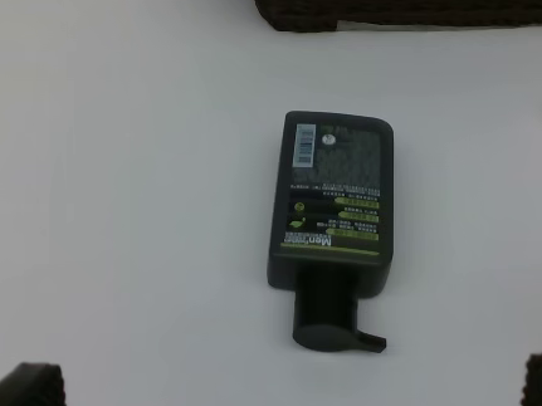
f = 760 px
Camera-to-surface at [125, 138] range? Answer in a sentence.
The surface at [125, 138] has a depth from the camera of 468 millimetres.
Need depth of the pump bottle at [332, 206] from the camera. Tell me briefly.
The depth of the pump bottle at [332, 206] is 403 millimetres.
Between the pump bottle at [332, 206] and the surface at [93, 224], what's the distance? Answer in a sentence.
In the real scene, the pump bottle at [332, 206] and the surface at [93, 224] are separated by 137 millimetres, point to point.
